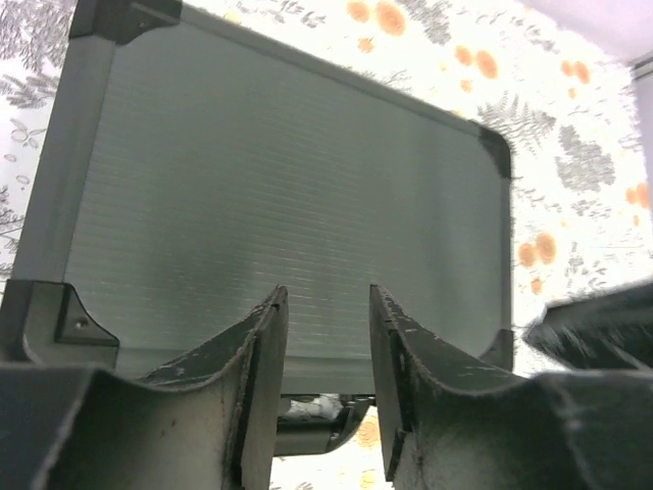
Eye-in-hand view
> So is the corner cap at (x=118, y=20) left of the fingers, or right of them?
Horizontally, the corner cap at (x=118, y=20) is offset from the gripper to the left.
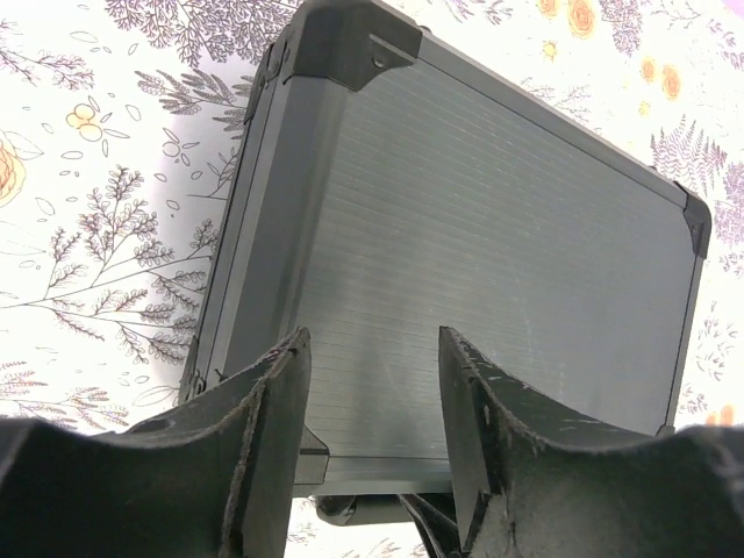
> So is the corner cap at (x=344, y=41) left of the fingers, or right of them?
Horizontally, the corner cap at (x=344, y=41) is offset from the gripper to the left.
